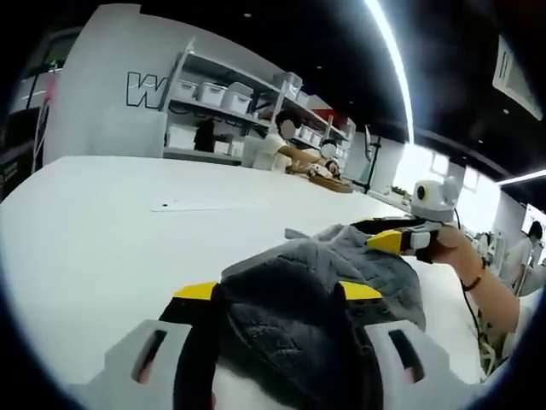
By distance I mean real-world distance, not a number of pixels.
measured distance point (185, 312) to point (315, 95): 4.62 m.
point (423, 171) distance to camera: 4.05 m.
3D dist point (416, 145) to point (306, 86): 3.85 m.
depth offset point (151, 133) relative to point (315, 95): -2.95 m.
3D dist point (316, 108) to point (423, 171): 3.72 m.
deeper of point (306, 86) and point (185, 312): Point (306, 86).
